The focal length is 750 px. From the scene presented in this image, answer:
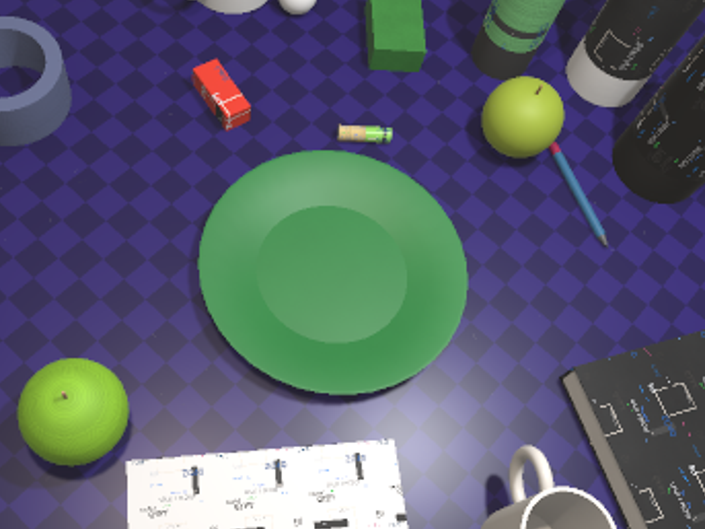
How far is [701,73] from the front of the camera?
636 mm

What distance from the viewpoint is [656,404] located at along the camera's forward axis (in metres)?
0.620

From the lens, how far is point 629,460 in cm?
59.4

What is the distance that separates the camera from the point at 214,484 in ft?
1.817

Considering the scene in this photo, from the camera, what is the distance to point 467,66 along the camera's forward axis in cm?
78.7

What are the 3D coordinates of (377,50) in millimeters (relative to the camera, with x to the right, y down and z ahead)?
(22, -205, 741)

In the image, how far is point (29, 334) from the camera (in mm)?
580

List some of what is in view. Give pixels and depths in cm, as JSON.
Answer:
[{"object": "pen", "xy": [578, 194], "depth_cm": 72.8}, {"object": "plate", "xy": [334, 272], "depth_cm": 65.0}]

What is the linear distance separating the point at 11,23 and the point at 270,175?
0.265 meters

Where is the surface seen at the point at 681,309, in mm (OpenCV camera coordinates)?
(294, 42, 699)

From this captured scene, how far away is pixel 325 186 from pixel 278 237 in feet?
0.219

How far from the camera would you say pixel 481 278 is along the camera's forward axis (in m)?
0.677

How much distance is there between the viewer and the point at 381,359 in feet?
2.009
